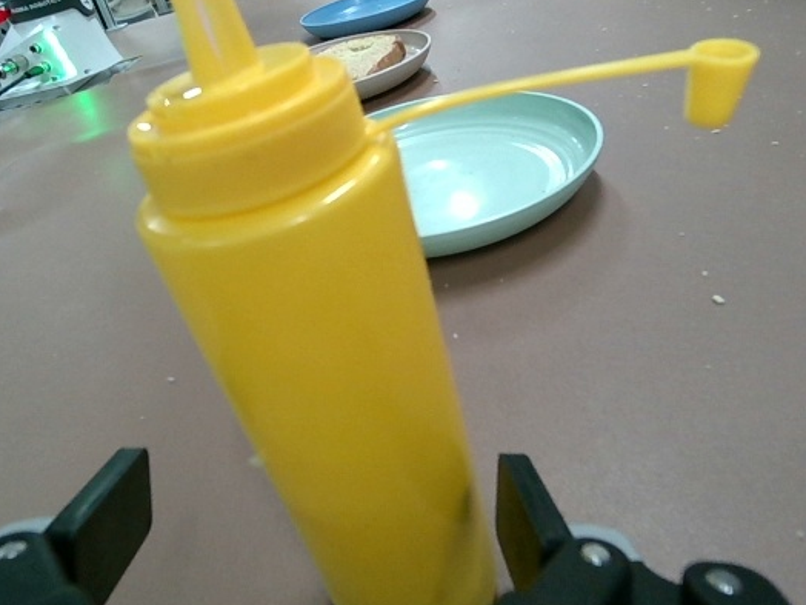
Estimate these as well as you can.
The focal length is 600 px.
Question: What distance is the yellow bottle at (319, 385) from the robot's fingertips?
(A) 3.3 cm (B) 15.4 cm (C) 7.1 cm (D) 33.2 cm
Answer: (C) 7.1 cm

